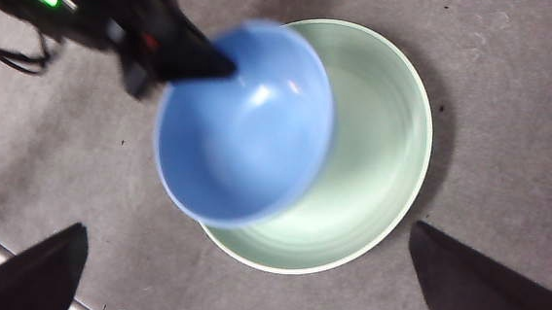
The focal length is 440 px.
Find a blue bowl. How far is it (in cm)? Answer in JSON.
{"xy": [243, 139], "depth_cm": 34.7}
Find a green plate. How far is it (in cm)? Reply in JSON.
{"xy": [364, 190], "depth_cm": 31.8}
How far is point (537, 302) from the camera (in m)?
0.079
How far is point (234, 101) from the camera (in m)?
0.346
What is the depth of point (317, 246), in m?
0.315
